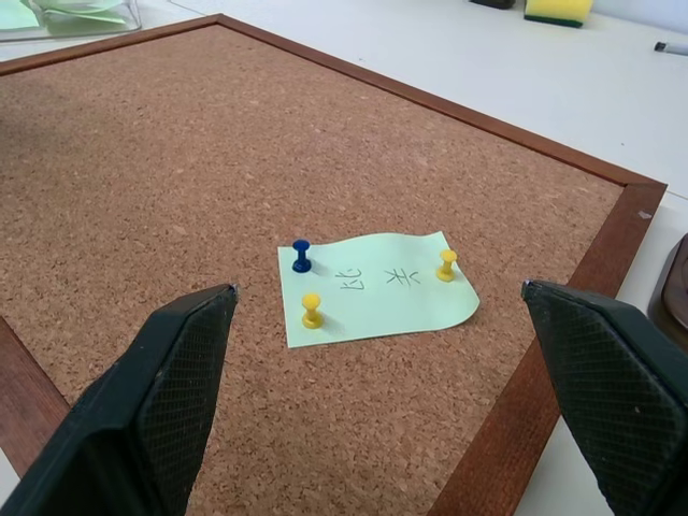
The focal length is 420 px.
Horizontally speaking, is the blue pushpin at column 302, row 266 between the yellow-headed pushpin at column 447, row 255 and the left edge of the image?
yes
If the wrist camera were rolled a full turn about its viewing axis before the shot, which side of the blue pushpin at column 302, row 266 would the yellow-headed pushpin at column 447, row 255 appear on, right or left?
right
